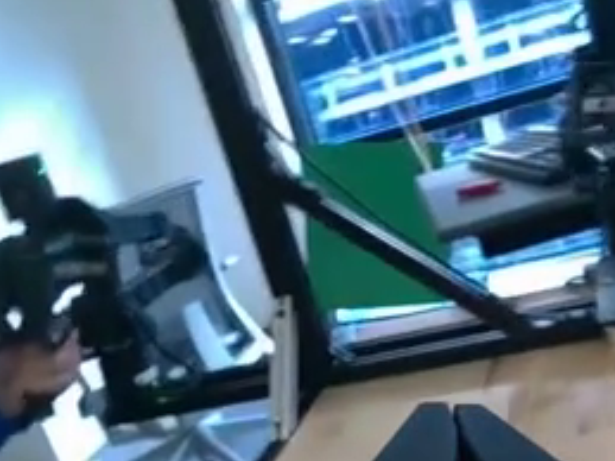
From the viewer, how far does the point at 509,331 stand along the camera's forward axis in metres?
0.778

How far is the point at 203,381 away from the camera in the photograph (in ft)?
3.088

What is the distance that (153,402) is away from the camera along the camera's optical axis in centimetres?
94.8

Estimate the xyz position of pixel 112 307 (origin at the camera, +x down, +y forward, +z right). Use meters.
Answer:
(0.089, 0.889, -0.217)

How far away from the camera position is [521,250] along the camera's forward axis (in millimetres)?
1135

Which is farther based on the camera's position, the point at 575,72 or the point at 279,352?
the point at 279,352

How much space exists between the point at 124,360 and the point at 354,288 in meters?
0.287

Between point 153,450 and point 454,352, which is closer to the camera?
point 454,352

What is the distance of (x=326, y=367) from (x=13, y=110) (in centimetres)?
248.7

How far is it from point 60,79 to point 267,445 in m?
2.569

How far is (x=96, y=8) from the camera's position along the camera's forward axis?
3.013 meters

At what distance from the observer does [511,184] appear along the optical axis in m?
1.277

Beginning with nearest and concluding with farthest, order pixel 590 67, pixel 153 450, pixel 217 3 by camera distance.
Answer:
pixel 590 67, pixel 217 3, pixel 153 450

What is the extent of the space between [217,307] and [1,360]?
1796mm

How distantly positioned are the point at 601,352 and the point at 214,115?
1.488ft

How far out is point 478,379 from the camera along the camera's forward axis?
2.418 feet

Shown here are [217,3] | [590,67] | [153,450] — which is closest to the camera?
[590,67]

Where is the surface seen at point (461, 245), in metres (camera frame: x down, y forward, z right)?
(0.024, 1.148, 0.235)

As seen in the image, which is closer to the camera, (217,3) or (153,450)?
(217,3)

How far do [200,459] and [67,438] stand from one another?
2.108ft

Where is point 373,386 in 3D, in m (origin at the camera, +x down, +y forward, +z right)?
(0.166, 0.806, 0.072)

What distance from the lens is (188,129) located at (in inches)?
123.67

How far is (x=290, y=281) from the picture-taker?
843mm
